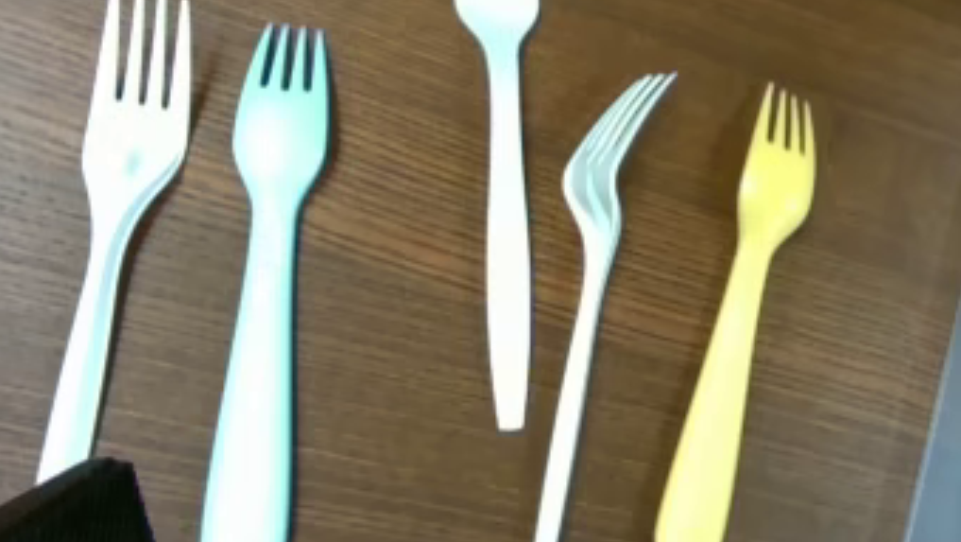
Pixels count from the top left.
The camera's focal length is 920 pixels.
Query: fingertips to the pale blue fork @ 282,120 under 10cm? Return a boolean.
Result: False
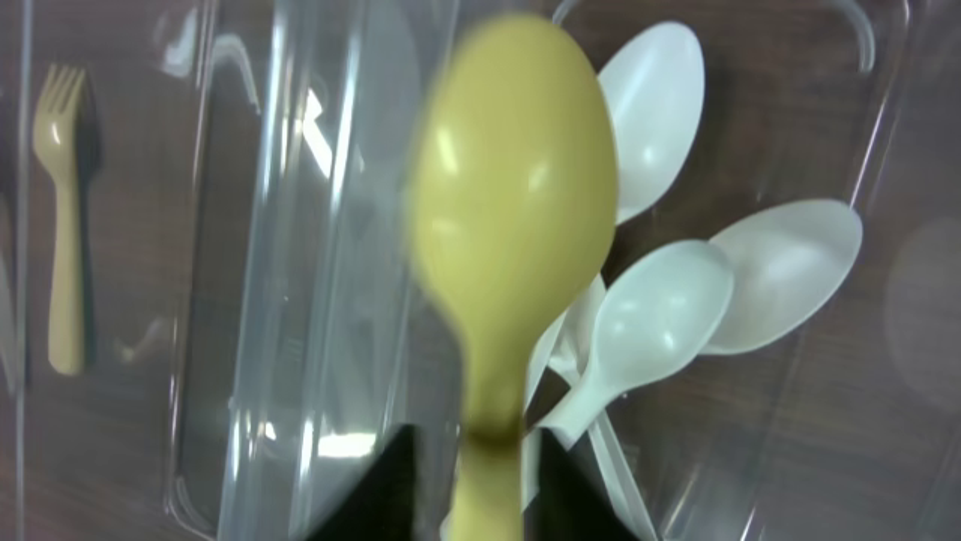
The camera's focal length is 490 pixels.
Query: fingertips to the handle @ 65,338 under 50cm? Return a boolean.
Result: True
